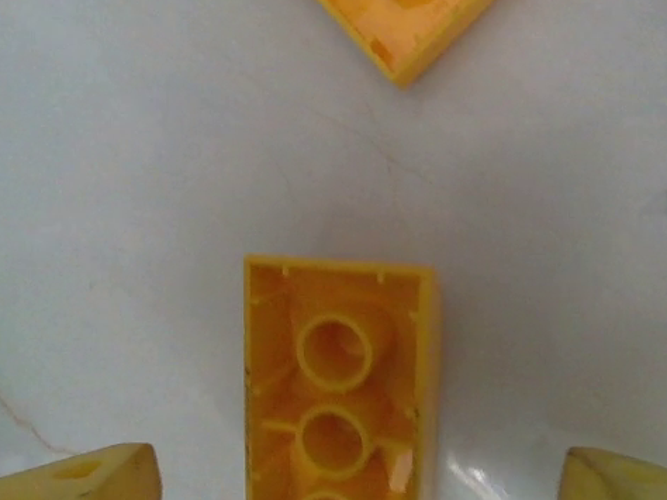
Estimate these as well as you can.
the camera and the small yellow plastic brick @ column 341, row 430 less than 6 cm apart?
no
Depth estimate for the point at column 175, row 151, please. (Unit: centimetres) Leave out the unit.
12.1
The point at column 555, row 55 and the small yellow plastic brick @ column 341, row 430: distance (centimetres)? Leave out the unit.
7.5
